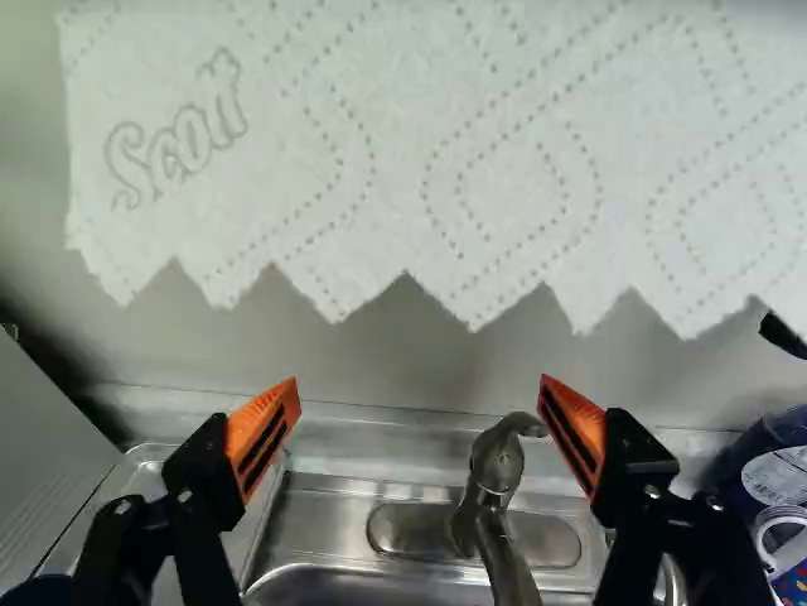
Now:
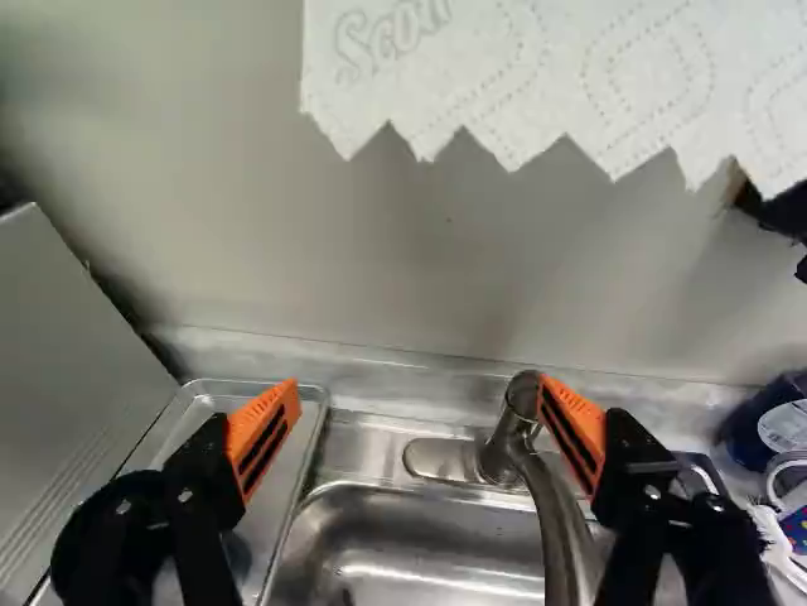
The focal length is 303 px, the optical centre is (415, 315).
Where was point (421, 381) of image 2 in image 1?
[387, 439]
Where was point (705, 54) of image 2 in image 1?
[586, 163]
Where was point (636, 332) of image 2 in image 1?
[606, 381]
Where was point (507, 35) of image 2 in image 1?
[321, 149]
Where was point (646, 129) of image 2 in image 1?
[512, 263]
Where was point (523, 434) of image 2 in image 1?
[492, 507]
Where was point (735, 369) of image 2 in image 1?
[716, 413]
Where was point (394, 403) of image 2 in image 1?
[359, 463]
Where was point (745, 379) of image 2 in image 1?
[727, 422]
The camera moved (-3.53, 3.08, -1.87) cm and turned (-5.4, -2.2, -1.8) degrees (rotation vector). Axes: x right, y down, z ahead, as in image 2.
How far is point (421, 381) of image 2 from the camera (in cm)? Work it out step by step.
Match in image 1: (387, 439)
Lens distortion: small
With the camera's turn undone = (387, 439) rotated by (5.4, 2.2, 1.8) degrees = (396, 406)
Parallax in x = 396 - 421 = -25 px
Pixels from centre = 396 - 415 = -19 px
Depth = (focal length * move right - pixels from centre * move ahead) / parallax = (303 * (-3.53) - (-19) * (-1.87)) / (-25) = (-1069.59 - 35.53) / (-25) = -1105.12 / (-25) = 44.2 cm
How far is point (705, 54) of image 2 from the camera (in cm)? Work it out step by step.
Match in image 1: (586, 163)
Lens distortion: too large to triangulate
Depth ≈ 6.7 cm
